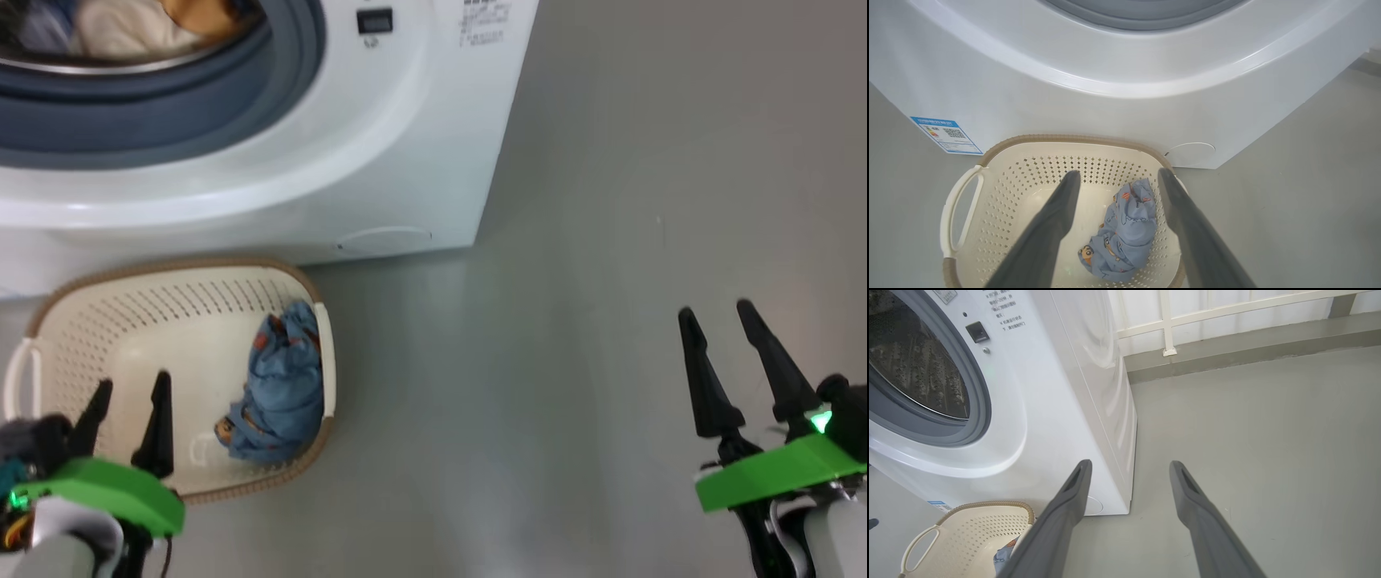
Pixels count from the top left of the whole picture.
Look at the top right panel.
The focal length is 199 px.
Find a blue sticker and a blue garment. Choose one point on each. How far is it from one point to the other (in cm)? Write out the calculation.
Blue sticker: at (946, 135), depth ≈ 31.9 cm
Blue garment: at (1127, 228), depth ≈ 29.3 cm
Offset across the image ≈ 32.8 cm
Depth offset = 31.9 − 29.3 = 2.6 cm
Total distance = √(offset across the image² + depth offset²) = √(32.8² + 2.6²) = 32.9 cm
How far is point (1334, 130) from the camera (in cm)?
70.1
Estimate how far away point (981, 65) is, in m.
0.21
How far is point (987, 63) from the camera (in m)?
0.21
